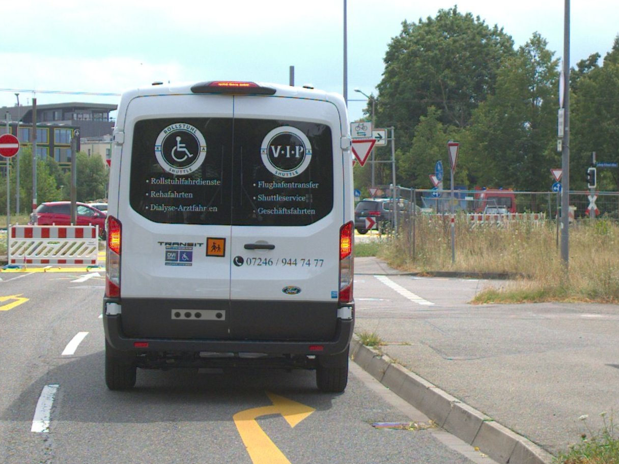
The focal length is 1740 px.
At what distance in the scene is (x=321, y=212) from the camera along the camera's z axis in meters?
13.1

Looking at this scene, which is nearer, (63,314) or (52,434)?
(52,434)

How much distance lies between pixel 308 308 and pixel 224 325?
66 centimetres

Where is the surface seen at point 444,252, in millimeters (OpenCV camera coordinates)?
(3237, 478, 41777)

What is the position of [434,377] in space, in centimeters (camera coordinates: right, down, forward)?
(104, 119, 1443)

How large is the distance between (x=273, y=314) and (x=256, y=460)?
2.51 meters

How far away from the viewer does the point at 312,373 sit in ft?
46.5

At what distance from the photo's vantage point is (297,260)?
42.9ft

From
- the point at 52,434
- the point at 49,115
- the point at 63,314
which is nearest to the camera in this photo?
the point at 52,434

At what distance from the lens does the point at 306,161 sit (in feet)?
43.4

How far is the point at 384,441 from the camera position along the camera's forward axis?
11689 millimetres

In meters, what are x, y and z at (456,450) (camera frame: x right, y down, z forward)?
(0.97, 1.42, 11.44)

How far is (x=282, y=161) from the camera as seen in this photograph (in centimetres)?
1308

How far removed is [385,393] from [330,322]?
6.11 feet

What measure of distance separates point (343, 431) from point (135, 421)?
4.98 ft

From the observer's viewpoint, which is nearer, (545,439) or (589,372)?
(545,439)

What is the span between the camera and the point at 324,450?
11.1m

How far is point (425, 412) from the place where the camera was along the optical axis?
13389 millimetres

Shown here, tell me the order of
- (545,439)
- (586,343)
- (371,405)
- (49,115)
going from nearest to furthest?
(545,439), (371,405), (586,343), (49,115)

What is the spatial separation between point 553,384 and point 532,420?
2235 mm

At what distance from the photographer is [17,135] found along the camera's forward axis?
146 feet

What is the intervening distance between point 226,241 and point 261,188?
476mm

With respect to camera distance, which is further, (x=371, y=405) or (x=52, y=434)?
(x=371, y=405)
